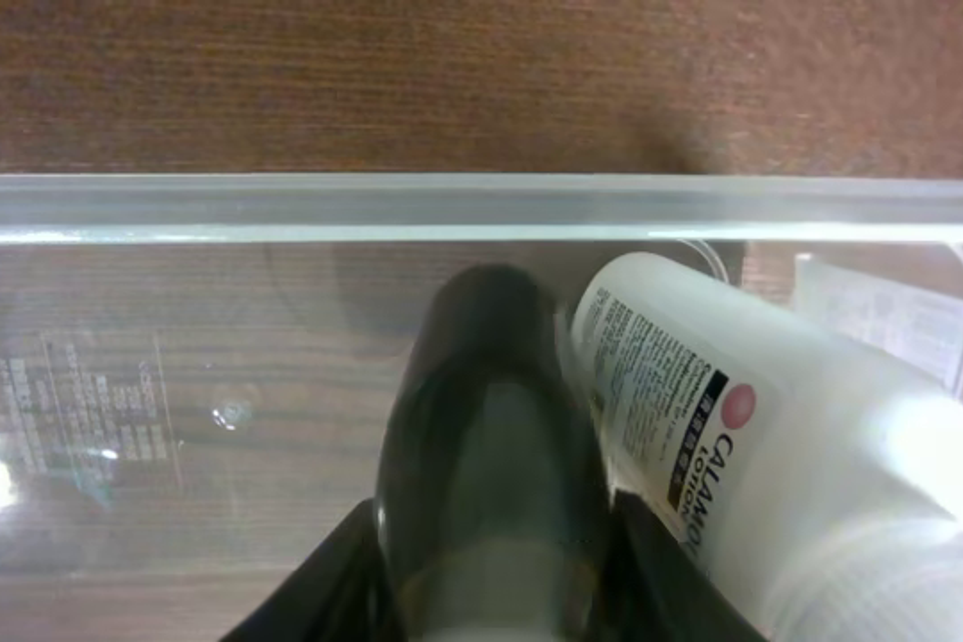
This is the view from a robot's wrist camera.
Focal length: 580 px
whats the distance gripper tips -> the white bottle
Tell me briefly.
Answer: Around 50 millimetres, I'd say.
